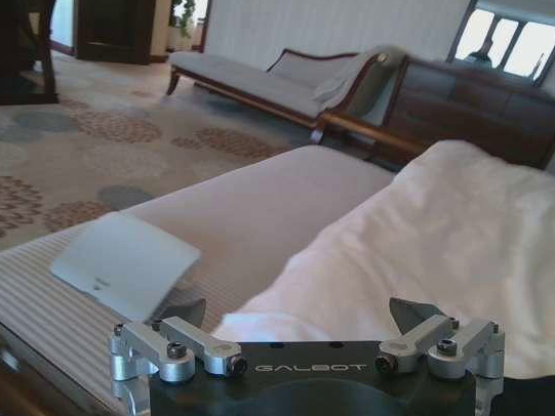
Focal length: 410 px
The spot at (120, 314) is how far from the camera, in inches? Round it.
The depth is 23 inches.
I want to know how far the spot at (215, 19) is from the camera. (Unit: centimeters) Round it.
I'd estimate 394 centimeters.
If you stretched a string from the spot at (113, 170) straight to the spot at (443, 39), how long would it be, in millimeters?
I'd say 2620 millimeters.
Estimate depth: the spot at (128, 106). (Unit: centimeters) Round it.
Looks like 297 centimeters.
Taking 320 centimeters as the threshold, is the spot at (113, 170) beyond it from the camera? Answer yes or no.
No
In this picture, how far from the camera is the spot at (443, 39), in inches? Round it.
The depth is 123 inches.
